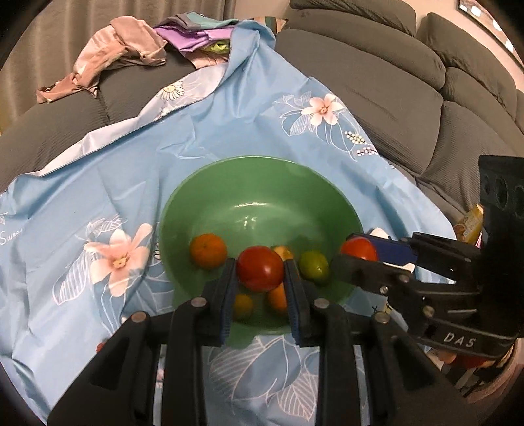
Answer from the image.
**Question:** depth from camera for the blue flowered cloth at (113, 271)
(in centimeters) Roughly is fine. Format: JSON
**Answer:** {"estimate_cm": 18}

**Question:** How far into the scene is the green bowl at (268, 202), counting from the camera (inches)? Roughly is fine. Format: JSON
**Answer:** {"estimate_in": 11}

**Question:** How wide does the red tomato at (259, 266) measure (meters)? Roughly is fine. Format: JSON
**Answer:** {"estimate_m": 0.03}

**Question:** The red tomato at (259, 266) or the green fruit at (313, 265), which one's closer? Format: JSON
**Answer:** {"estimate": "red tomato"}

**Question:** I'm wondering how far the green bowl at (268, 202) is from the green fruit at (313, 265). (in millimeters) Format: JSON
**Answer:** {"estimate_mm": 112}

